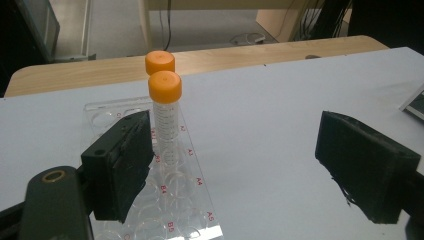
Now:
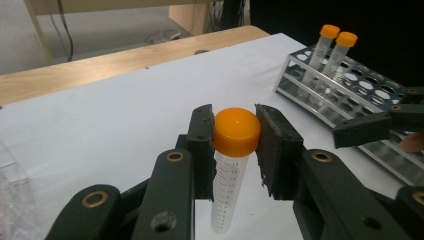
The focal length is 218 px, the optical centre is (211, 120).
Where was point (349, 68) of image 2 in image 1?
out of view
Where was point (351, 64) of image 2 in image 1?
out of view
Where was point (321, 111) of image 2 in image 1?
out of view
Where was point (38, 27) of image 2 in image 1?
[148, 20]
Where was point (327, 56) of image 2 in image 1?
out of view
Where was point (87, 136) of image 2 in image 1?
[217, 117]
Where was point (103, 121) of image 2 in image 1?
[229, 107]
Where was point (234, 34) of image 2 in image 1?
[347, 43]
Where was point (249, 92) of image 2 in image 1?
[371, 106]
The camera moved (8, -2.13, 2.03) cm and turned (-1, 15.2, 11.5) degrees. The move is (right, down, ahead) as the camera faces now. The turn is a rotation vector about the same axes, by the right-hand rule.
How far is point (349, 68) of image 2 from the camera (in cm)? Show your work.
Same point in image 1: out of view, so can't triangulate
Depth by eye ≈ 33.3 cm
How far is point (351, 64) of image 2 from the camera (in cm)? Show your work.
Same point in image 1: out of view, so can't triangulate
Depth by eye ≈ 34.3 cm
